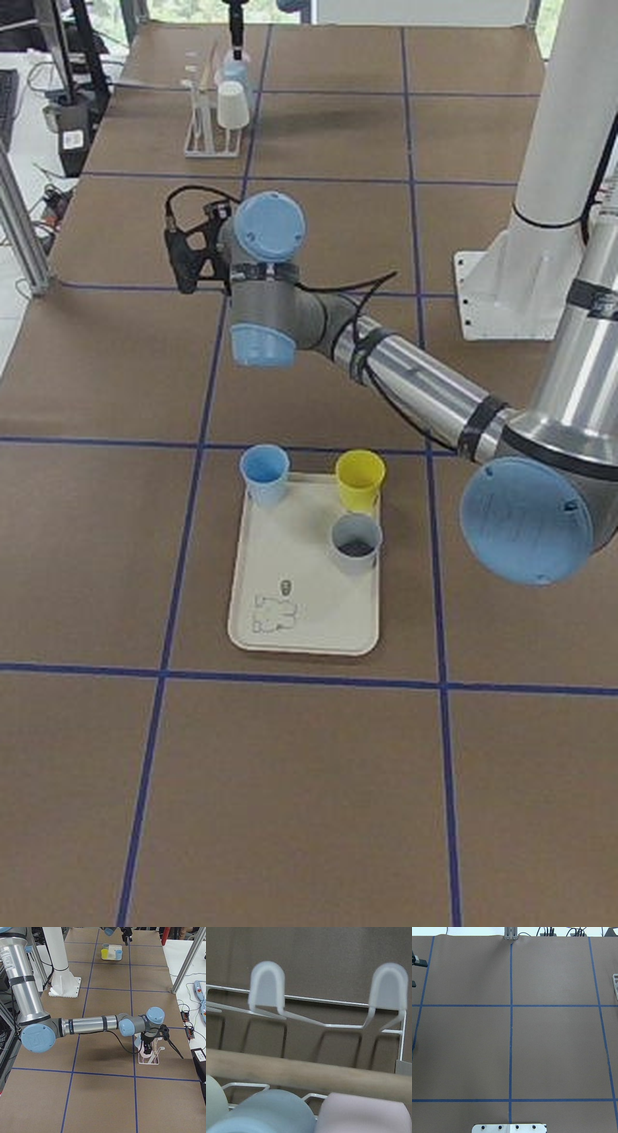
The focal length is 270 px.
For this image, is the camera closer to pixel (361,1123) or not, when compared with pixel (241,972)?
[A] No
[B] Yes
[B] Yes
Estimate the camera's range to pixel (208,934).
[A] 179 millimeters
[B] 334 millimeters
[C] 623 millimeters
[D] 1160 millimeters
[B] 334 millimeters
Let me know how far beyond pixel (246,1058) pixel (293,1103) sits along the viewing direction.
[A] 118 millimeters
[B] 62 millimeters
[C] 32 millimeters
[B] 62 millimeters
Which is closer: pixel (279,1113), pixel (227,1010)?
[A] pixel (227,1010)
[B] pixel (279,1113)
[B] pixel (279,1113)
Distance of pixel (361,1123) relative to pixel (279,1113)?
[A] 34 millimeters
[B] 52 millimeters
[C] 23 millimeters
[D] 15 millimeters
[B] 52 millimeters
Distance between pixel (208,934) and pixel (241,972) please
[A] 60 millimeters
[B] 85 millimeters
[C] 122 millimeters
[A] 60 millimeters
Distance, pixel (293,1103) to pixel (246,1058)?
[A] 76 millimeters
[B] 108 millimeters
[A] 76 millimeters
